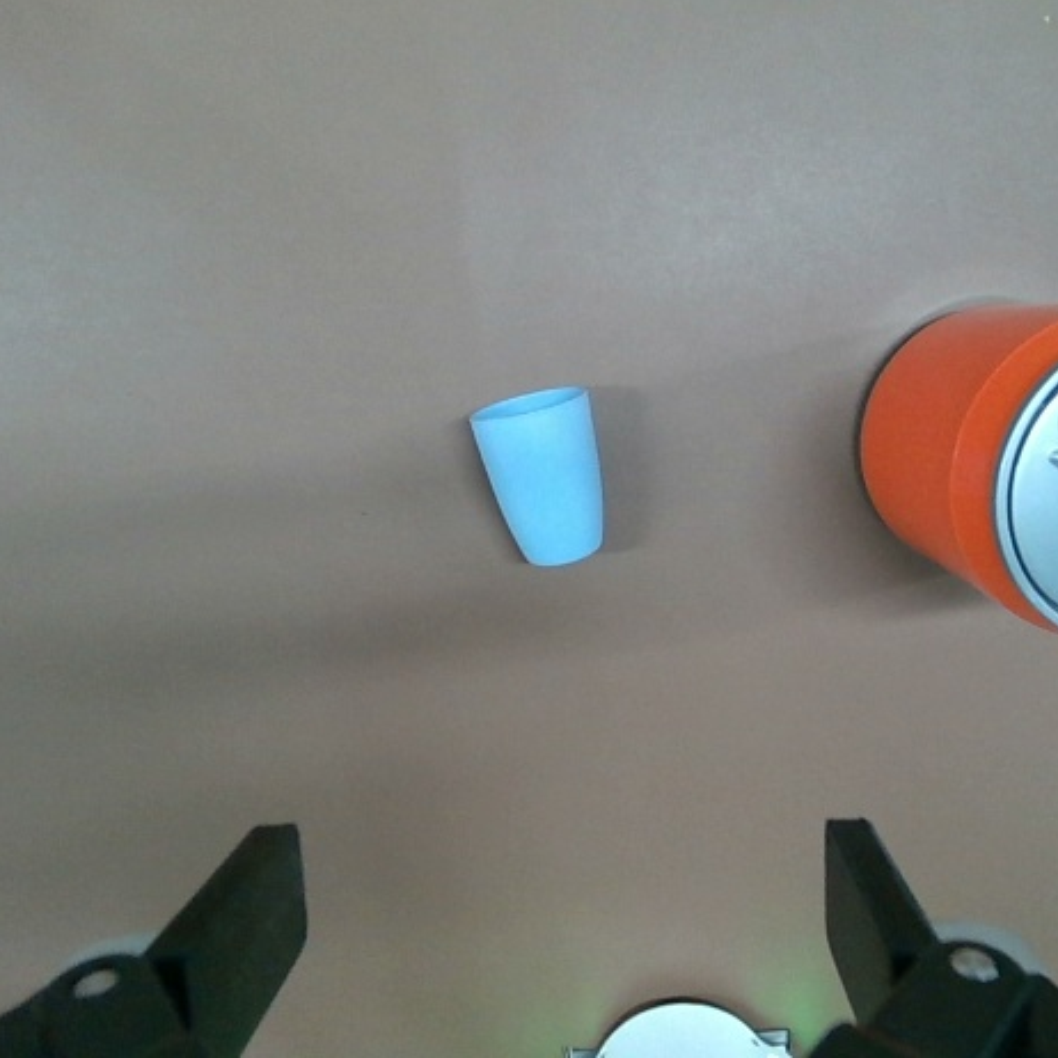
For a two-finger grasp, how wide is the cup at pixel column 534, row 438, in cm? 7.1
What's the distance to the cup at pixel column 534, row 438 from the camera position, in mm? 556
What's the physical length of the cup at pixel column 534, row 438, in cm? 12.1
